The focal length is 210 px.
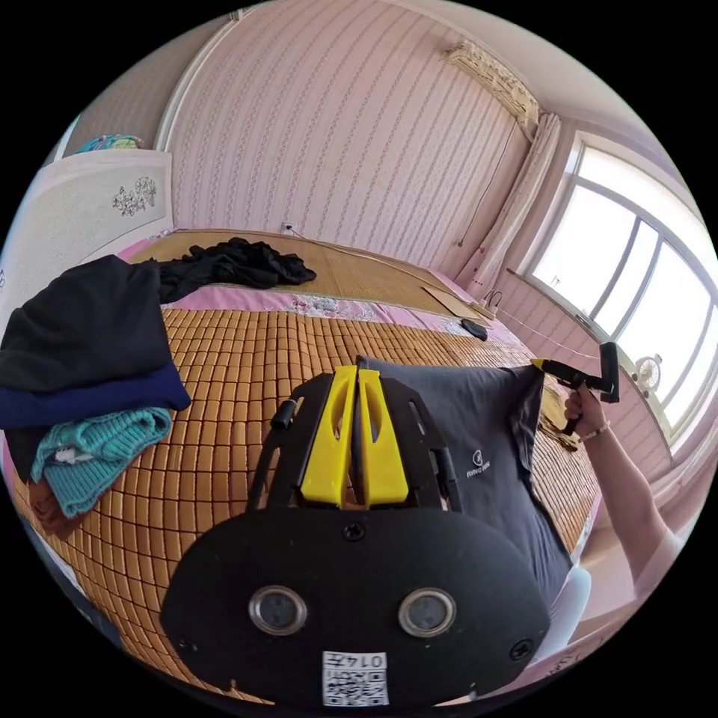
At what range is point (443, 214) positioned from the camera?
139.7 cm

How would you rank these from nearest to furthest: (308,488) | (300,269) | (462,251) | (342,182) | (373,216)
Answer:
1. (308,488)
2. (300,269)
3. (342,182)
4. (373,216)
5. (462,251)

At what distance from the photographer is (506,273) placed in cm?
158.1

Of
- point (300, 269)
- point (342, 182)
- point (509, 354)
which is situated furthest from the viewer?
point (342, 182)

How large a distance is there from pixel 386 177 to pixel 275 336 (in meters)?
1.444

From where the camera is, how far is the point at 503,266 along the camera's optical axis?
5.239 feet

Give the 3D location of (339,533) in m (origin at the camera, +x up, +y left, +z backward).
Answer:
(-0.044, 0.006, -0.044)

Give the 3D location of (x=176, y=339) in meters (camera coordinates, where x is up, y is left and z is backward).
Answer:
(0.052, 0.386, -0.333)

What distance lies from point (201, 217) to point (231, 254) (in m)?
0.919

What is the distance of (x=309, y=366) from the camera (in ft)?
1.327

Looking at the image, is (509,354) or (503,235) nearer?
(509,354)

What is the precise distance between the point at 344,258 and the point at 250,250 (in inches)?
24.07

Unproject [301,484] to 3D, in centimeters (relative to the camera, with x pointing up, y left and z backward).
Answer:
(-3.9, 2.0, -6.2)

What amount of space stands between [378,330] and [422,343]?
149 mm

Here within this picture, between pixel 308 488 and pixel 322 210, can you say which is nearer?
pixel 308 488

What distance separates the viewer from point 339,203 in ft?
3.859

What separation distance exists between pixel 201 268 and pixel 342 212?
1.124m

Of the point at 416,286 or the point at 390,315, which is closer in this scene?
the point at 390,315

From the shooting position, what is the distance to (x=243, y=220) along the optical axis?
105.4 cm

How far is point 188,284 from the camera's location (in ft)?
1.455

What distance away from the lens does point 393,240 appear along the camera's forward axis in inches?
58.31

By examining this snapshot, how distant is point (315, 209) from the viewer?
45.82 inches

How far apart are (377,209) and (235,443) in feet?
5.310
